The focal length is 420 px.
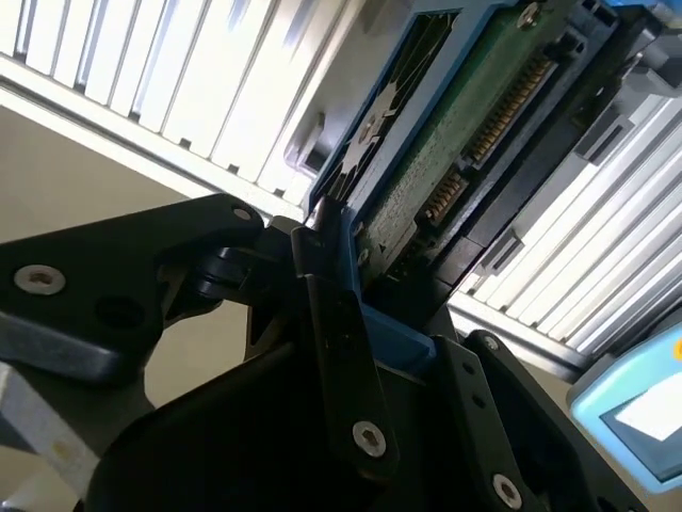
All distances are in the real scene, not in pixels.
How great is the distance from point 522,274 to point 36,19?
0.434 metres

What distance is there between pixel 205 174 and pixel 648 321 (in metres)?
0.437

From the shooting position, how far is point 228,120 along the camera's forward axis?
1.076ft

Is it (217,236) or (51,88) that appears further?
(51,88)

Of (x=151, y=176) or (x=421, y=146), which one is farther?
(x=151, y=176)

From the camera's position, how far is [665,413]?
42.0cm

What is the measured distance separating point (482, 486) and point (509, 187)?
2.68 inches

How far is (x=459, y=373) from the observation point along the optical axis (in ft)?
0.309

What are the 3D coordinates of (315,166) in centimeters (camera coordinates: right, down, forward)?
(-1.8, -6.9, 33.6)

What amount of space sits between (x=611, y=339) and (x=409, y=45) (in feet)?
1.257

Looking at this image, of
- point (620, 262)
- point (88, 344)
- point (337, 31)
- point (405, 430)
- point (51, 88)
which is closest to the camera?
point (88, 344)

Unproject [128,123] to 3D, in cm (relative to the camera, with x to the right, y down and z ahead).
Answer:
(-16.7, -10.3, 33.1)

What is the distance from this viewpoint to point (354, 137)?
0.633 feet

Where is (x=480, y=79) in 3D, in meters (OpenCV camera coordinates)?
(0.037, -0.045, 0.109)

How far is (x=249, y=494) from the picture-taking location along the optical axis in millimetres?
59

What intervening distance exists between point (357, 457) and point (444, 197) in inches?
2.78

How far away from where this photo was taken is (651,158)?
1.065 feet

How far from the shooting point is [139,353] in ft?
0.212

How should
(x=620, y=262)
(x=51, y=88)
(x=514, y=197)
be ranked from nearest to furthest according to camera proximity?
1. (x=514, y=197)
2. (x=51, y=88)
3. (x=620, y=262)

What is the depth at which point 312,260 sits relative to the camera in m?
0.115

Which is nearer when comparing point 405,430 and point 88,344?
point 88,344

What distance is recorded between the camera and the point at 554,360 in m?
0.443

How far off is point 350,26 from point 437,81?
201 millimetres
